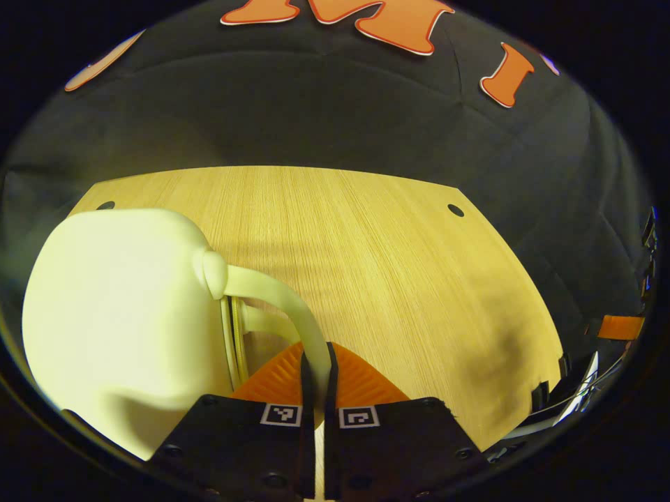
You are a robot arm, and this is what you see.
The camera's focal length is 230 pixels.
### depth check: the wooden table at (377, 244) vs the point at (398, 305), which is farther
Looks like the wooden table at (377, 244).

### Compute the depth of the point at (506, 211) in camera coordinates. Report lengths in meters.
Around 0.728 meters.

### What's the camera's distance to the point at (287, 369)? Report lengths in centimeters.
Estimated at 9.7 centimeters.

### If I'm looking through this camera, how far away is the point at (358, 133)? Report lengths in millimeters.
Maybe 431 millimeters.

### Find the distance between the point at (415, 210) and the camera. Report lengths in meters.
The depth is 0.494 meters.

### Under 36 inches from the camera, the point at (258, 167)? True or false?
True.

